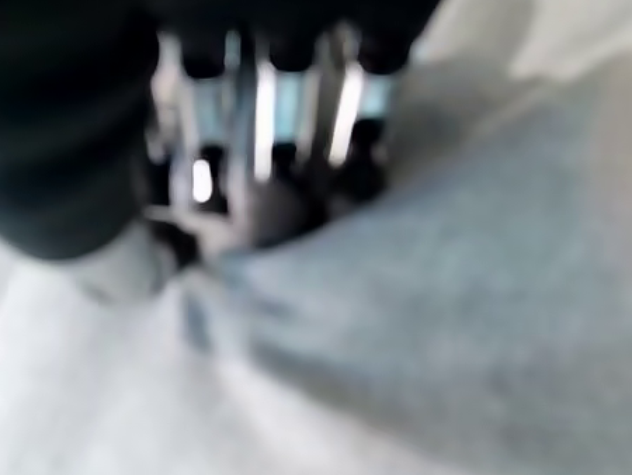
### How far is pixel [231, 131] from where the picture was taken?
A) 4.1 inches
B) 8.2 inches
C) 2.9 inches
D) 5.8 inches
A)

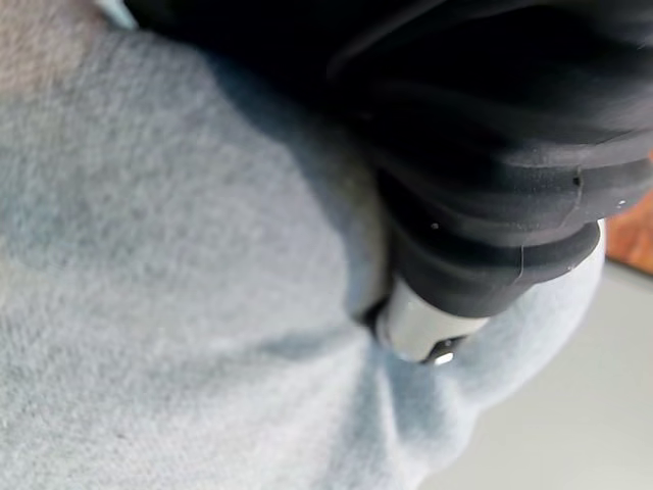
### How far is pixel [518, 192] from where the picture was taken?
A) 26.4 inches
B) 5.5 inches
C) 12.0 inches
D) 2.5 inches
D)

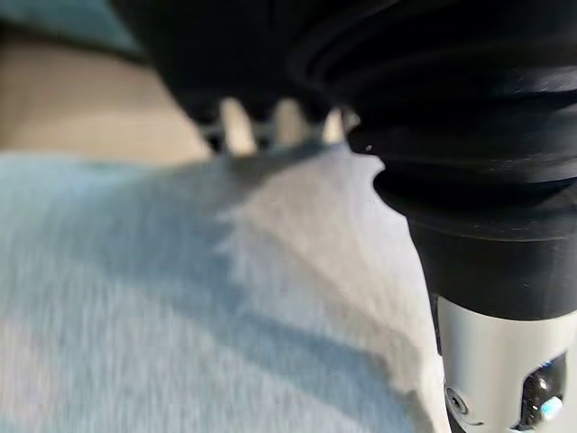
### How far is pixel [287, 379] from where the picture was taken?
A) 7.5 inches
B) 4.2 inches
B)

